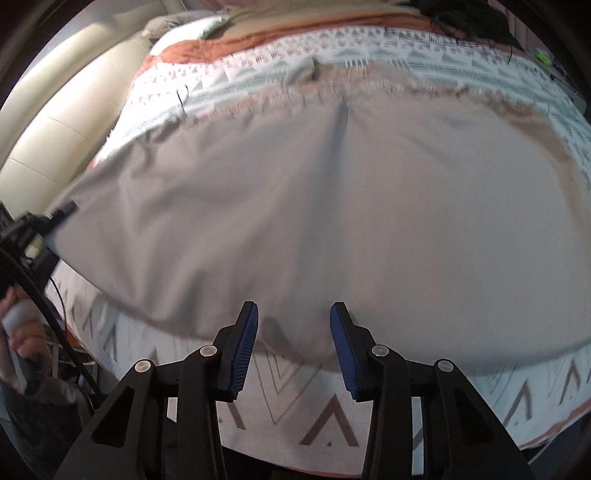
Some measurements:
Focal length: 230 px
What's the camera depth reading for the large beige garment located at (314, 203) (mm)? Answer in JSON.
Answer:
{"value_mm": 198}
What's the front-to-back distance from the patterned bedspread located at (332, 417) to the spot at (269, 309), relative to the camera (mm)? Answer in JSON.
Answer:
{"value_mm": 46}
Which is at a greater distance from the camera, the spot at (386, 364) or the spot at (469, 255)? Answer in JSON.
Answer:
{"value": "spot at (469, 255)"}
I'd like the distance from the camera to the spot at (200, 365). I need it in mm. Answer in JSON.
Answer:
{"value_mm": 69}
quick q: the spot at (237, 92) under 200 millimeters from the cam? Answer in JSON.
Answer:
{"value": false}
